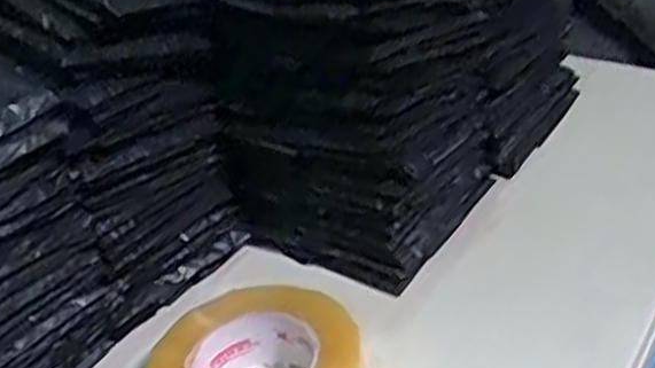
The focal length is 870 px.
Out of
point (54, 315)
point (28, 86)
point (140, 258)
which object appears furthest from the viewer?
point (140, 258)

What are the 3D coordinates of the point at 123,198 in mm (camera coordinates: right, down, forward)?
(-136, 10, 588)

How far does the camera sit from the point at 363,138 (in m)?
0.57

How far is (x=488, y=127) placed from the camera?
0.68 metres

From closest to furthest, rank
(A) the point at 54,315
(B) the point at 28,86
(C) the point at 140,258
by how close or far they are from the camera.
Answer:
(B) the point at 28,86 → (A) the point at 54,315 → (C) the point at 140,258

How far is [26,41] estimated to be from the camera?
520mm

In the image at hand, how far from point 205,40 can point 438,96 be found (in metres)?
0.17

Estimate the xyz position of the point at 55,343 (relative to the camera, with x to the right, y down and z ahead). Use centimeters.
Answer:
(-17.6, 10.4, 56.7)

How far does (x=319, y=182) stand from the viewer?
2.019 feet

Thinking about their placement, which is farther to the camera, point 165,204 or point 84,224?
point 165,204

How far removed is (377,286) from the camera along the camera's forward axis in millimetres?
629

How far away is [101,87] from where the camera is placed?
0.54 metres

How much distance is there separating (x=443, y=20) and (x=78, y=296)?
12.03 inches

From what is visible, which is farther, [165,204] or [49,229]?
[165,204]

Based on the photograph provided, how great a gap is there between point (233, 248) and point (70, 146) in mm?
177

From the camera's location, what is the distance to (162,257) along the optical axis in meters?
0.64

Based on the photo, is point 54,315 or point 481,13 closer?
point 54,315

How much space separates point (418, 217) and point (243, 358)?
15.8cm

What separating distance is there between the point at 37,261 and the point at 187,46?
0.17m

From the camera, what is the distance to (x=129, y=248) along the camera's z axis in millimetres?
606

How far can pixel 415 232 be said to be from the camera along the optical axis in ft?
2.03

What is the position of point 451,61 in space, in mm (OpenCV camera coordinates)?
(89, -88, 623)

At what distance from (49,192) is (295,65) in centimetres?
17.3
